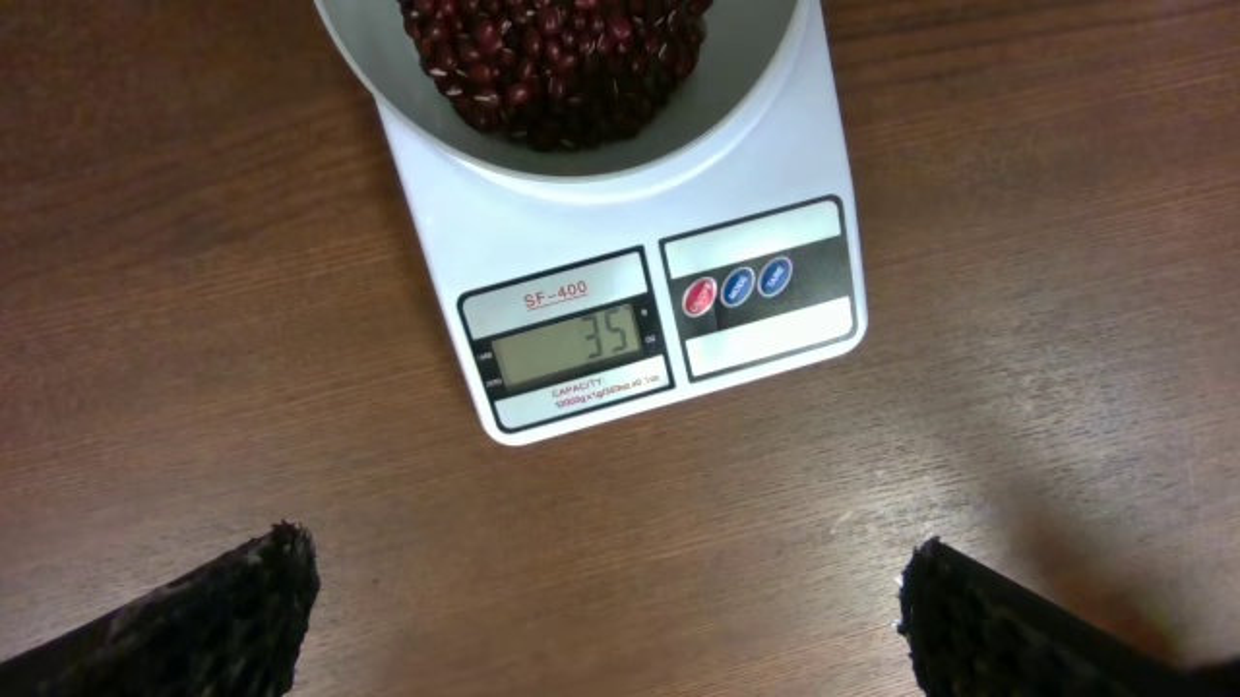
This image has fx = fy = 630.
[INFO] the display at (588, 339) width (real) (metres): 0.018
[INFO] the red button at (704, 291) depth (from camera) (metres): 0.230
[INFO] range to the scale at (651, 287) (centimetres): 22.7
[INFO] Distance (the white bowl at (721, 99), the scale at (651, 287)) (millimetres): 76
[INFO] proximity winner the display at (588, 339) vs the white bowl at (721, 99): white bowl
